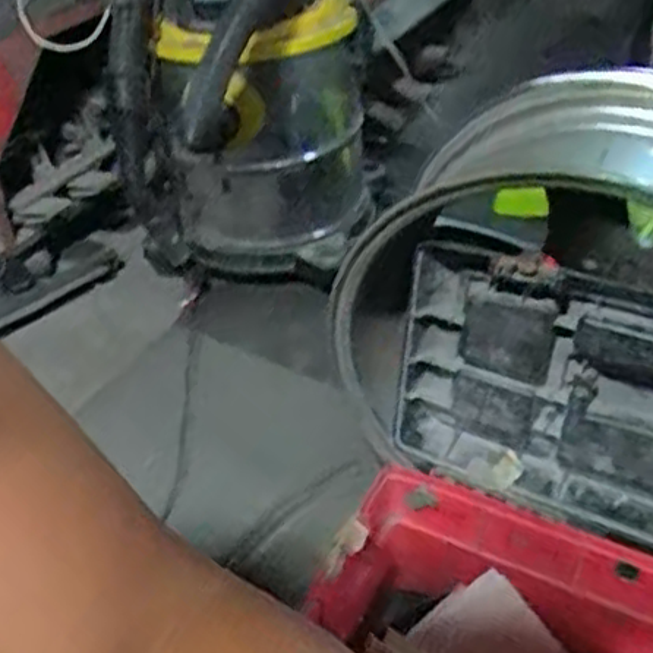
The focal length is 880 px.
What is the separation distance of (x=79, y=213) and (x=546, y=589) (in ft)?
3.064

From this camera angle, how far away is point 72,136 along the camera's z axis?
137.5 cm

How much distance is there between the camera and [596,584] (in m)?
0.724

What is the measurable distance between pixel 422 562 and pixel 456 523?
66 millimetres

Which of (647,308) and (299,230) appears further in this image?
(299,230)

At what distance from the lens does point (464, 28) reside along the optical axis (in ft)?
7.004

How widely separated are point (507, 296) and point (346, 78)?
24.35 inches

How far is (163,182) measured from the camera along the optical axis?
47.77 inches

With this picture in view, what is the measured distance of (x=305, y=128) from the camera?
1265mm

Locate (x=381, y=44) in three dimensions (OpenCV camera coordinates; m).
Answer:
(0.076, -0.391, 1.210)

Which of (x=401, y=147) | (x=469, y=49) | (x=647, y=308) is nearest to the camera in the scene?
(x=647, y=308)

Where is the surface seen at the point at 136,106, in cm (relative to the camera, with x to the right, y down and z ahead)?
(-23.0, -26.8, 105.2)

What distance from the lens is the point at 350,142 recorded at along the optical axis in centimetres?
128.0

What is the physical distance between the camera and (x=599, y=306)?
653 millimetres

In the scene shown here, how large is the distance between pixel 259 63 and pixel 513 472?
602 mm

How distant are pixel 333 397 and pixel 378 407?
254 mm

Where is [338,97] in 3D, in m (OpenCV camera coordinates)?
(0.018, -0.324, 1.236)

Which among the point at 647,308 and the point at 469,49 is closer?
the point at 647,308

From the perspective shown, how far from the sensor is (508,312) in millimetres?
678

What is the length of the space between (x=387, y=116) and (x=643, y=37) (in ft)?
1.523

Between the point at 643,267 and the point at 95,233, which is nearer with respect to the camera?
the point at 643,267

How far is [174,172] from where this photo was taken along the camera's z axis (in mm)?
1210

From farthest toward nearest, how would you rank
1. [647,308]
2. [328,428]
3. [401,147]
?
[401,147], [328,428], [647,308]
